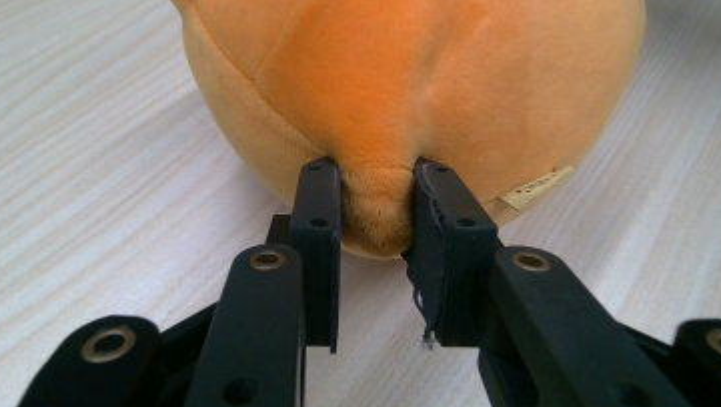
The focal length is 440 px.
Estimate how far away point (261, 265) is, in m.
0.070
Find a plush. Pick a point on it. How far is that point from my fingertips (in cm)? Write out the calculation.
Where the fingertips would meet: at (373, 201), depth ≈ 11.4 cm
Plush: at (391, 47), depth ≈ 9.2 cm
Ahead = object depth - fingertip depth = 9.2 - 11.4 = -2.2 cm
Right of the fingertips ≈ 0.2 cm
Down from the fingertips ≈ -3.4 cm
Total distance = sqrt(ahead^2 + right^2 + down^2) = sqrt((-2.2)^2 + 0.2^2 + (-3.4)^2) = 4.1 cm
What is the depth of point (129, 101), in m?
0.201
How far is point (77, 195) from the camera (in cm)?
17.3
